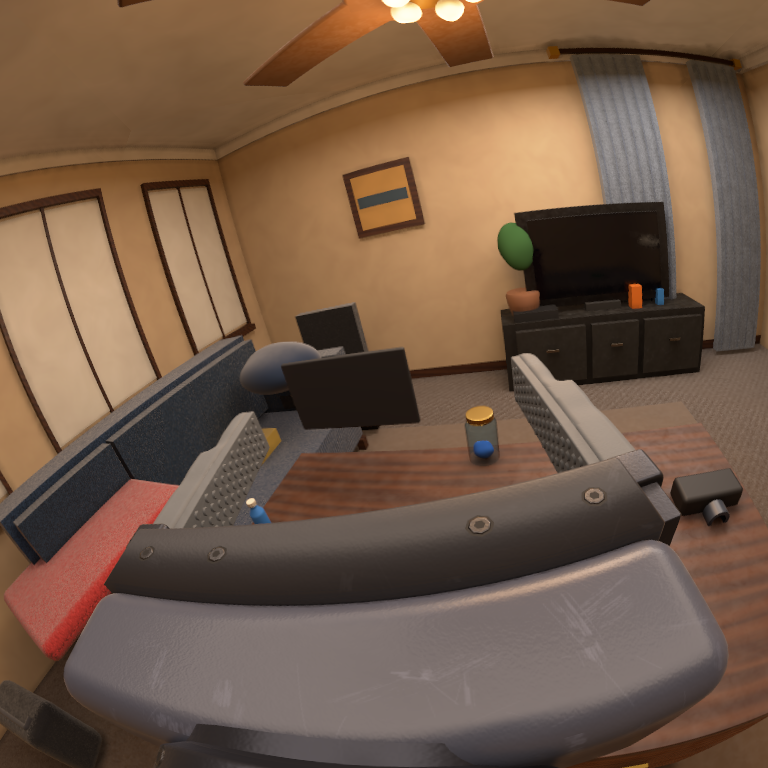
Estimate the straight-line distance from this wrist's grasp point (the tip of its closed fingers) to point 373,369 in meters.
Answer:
0.899

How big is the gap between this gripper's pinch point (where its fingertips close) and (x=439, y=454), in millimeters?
999

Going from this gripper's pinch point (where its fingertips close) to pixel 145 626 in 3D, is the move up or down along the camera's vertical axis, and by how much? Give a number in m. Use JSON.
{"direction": "down", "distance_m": 0.034}

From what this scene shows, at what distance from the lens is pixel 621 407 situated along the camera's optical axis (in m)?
2.340

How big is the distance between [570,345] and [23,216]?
3879mm

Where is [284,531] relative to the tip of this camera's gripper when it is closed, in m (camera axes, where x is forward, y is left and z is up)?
(-0.089, 0.018, -0.020)

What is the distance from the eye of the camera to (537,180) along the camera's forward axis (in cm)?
253.2

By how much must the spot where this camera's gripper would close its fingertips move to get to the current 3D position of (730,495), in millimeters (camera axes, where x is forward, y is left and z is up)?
(413, -793, -246)

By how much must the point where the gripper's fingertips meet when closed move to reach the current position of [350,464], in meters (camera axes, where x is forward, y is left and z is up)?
(1.026, 0.107, -0.249)

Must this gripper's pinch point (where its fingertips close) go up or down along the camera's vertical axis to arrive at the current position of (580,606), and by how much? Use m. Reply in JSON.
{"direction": "down", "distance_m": 0.020}

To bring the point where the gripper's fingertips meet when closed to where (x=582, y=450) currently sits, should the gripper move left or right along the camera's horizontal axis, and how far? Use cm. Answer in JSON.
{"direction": "right", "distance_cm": 5.1}

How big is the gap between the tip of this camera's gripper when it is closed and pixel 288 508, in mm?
996

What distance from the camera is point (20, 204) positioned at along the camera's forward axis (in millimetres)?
1285

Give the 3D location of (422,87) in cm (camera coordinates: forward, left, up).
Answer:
(238.8, -31.5, 242.7)

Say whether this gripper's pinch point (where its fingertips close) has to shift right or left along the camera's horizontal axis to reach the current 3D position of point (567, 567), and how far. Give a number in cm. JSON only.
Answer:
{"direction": "right", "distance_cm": 2.8}

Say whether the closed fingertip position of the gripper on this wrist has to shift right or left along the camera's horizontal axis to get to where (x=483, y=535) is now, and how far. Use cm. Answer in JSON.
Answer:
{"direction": "right", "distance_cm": 1.7}

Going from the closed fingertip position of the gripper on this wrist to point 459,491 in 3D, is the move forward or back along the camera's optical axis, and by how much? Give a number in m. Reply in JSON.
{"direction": "forward", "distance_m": 0.792}

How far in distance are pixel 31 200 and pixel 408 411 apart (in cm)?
253.2

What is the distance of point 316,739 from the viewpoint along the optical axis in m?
0.027

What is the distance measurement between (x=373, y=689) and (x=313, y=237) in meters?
3.561
